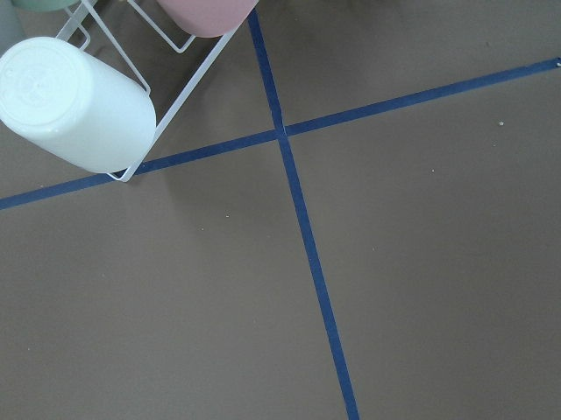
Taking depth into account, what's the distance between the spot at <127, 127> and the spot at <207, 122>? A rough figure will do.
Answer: 5 in
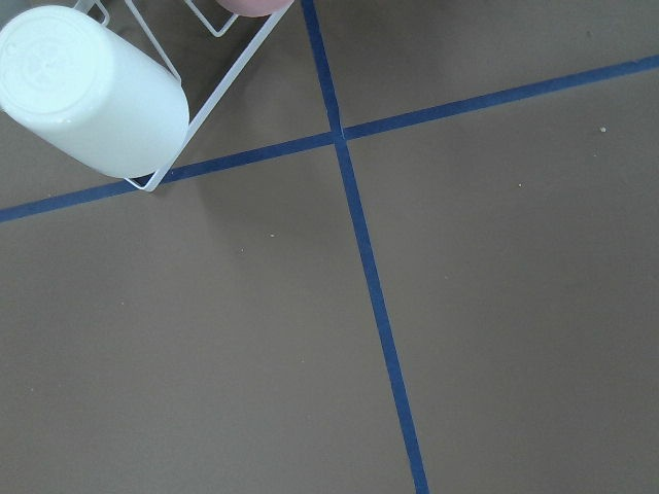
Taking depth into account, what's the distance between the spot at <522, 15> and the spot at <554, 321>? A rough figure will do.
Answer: 9 in
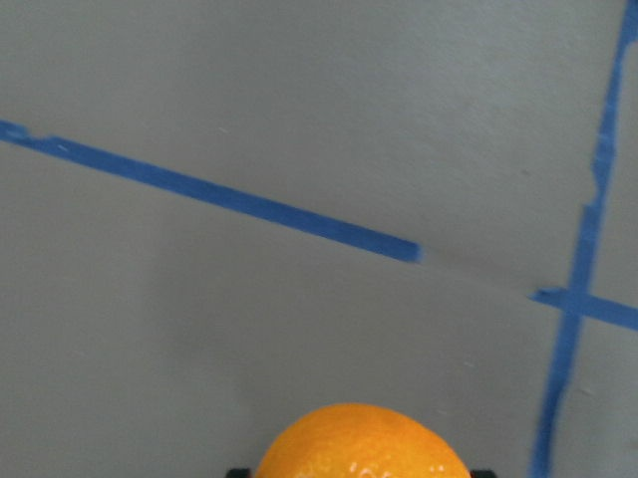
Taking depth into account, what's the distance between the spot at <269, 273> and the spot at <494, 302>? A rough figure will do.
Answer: 4 in
